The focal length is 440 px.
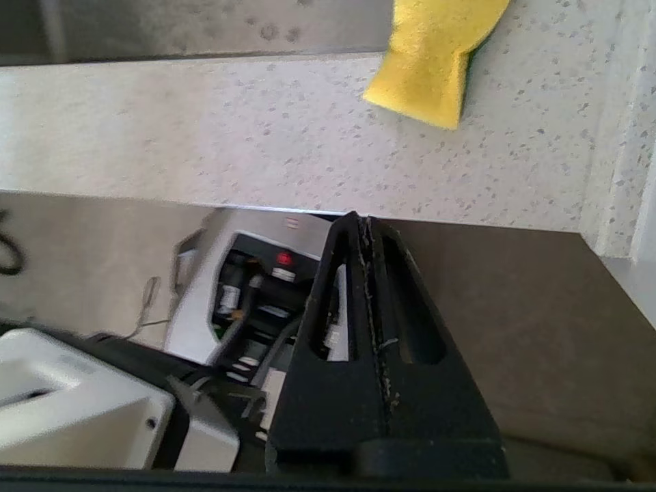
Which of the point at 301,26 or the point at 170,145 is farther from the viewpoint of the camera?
the point at 301,26

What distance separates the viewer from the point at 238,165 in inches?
12.50

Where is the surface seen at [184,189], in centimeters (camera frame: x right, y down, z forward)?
(-11.1, -4.3, 33.6)

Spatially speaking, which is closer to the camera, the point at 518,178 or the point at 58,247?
the point at 518,178

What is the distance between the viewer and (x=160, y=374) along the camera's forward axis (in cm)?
51.4

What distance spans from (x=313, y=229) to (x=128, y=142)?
2.624 feet

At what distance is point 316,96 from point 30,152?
25.5cm

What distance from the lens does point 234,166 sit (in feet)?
1.05

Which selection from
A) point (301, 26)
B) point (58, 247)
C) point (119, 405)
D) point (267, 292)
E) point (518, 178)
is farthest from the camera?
point (58, 247)

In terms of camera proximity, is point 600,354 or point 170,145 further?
point 600,354

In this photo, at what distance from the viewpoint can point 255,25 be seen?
487 mm

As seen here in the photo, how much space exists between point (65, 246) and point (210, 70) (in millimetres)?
1853

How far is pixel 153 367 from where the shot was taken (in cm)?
54.0

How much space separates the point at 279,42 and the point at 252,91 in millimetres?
220

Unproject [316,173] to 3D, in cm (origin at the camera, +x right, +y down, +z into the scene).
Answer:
(-0.9, -5.0, 30.4)

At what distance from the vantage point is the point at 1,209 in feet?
6.27

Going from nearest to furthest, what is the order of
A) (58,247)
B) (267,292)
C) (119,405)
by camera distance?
(119,405)
(267,292)
(58,247)

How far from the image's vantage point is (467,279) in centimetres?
131.1

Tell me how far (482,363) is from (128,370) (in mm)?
1134

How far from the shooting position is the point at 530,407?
53.15 inches

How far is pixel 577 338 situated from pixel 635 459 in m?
0.40

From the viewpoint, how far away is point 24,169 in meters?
0.37

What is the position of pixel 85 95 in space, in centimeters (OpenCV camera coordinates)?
(-18.7, -11.6, 33.1)
